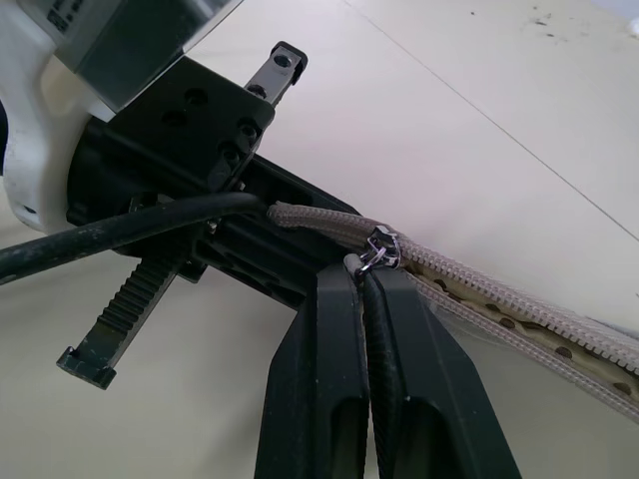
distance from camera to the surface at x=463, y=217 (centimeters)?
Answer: 23.9 centimeters
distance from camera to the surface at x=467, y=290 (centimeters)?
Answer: 9.7 centimeters
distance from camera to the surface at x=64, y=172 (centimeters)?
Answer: 9.7 centimeters
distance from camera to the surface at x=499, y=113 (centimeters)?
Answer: 32.7 centimeters
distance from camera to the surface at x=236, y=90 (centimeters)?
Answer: 11.1 centimeters
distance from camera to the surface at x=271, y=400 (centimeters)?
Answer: 6.1 centimeters
